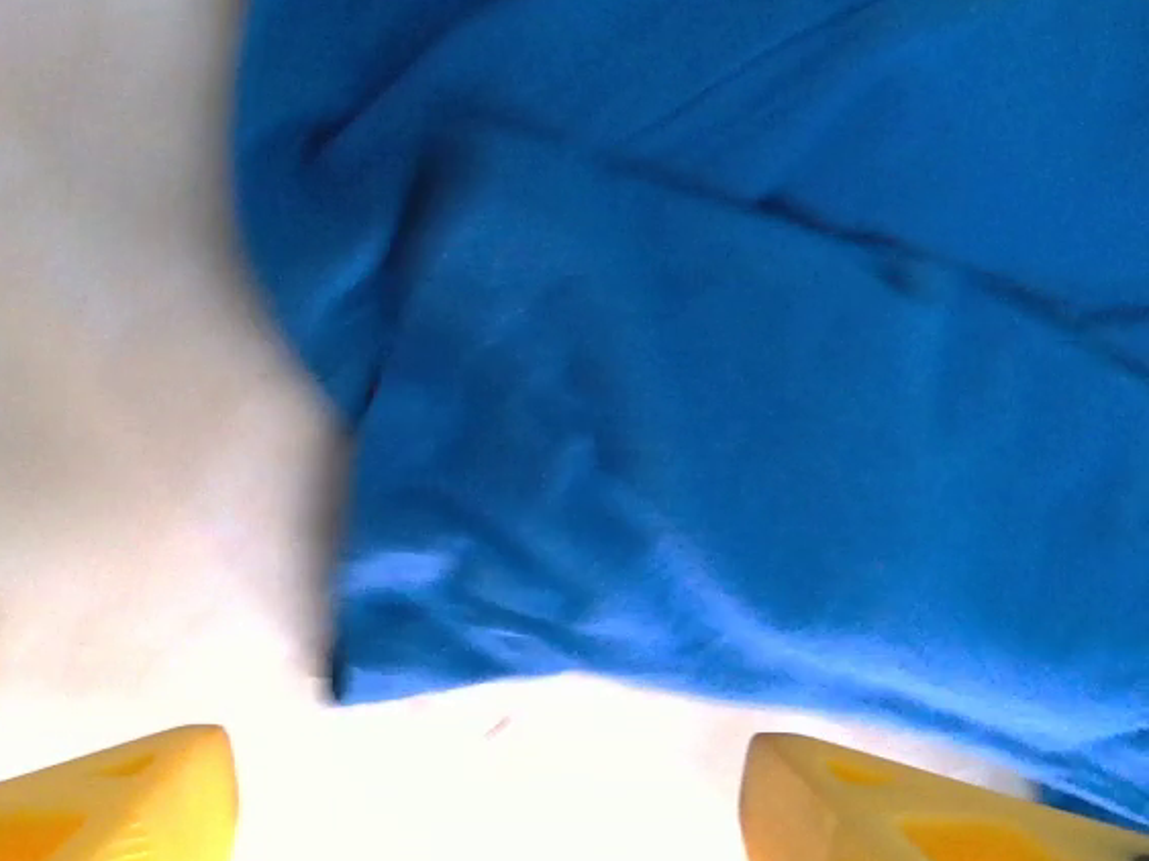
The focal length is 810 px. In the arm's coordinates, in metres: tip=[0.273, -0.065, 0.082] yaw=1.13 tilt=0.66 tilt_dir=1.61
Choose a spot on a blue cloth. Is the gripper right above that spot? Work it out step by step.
Blue cloth: pixel (574, 296)
Spot straight below the gripper: (287, 614)
Offset right in the image ~ 0.048 m
Offset up in the image ~ 0.058 m
Image right, in the arm's axes = (cos(yaw), sin(yaw)) = (cos(1.13), sin(1.13)) = (0.427, 0.904)
Image up, in the arm's axes = (-sin(yaw), cos(yaw)) = (-0.904, 0.427)
Move = offset right * image right + offset up * image up = 0.048 * (0.427, 0.904) + 0.058 * (-0.904, 0.427) = (-0.032, 0.068) m
Target = tip + move = (0.273, -0.065) + (-0.032, 0.068) = (0.241, 0.003) m
Distance to move = sqrt((-0.032)**2 + 0.068**2) = 0.075 m
Lined up (within 0.02 m)? 0.075 >= 0.02, so no
